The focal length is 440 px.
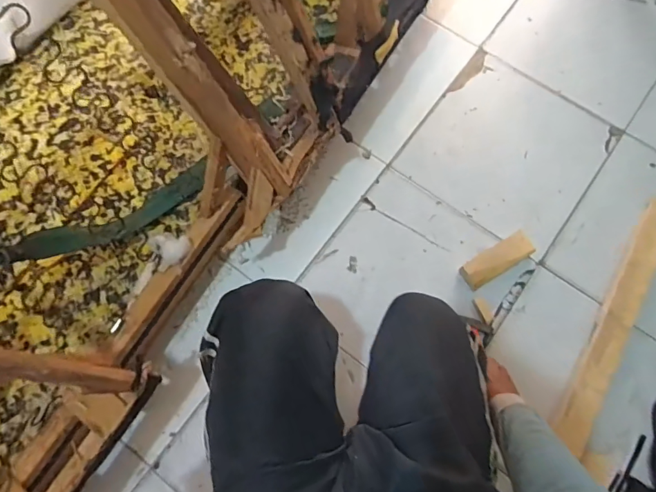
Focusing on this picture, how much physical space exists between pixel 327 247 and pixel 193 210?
287mm

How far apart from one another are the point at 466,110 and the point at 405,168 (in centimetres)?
20.6

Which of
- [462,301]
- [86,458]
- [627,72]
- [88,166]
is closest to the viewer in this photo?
[86,458]

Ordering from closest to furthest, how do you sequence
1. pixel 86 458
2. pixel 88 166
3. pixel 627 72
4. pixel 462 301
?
pixel 86 458 → pixel 88 166 → pixel 462 301 → pixel 627 72

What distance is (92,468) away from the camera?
0.677 meters

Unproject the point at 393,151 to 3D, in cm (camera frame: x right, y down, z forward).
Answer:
(15.3, -21.9, 102.8)

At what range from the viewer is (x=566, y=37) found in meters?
1.070

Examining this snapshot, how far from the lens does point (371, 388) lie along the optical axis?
2.195 ft

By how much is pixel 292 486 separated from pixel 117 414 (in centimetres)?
34.3

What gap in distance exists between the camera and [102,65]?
89.7 cm

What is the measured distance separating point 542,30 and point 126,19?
3.239ft

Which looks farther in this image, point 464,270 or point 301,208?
point 301,208

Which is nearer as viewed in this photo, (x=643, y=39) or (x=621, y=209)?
(x=621, y=209)

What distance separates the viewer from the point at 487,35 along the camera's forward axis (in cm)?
109.0

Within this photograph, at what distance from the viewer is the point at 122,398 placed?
28.11 inches

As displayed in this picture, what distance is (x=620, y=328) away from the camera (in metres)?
0.868

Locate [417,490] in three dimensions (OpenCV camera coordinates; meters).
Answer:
(0.109, 0.297, 0.536)

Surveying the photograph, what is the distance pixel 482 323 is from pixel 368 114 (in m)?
0.550

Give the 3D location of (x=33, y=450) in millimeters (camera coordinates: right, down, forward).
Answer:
(-458, 320, 712)

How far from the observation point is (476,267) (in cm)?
89.4

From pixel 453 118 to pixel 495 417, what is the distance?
2.197 ft

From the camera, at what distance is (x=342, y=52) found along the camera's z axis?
0.882 meters

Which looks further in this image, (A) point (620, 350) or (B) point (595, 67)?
(B) point (595, 67)
